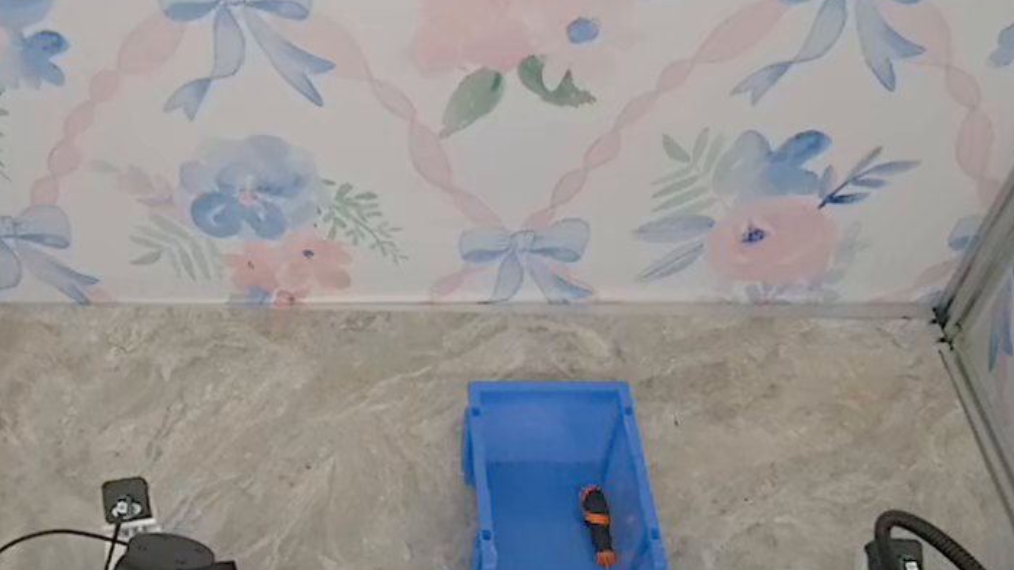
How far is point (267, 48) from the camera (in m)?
1.02
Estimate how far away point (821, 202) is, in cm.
114.8
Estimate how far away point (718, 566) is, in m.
1.02
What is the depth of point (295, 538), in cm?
104.2
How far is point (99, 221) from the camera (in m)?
1.17
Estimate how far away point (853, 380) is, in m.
1.17
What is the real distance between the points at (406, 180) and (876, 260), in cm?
53.7
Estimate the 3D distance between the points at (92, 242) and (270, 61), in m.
0.31
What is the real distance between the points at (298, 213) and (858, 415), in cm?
62.9
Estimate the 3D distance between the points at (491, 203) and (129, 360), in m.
0.43
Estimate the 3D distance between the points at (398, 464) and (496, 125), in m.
0.35
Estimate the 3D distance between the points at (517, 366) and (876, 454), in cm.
37.6
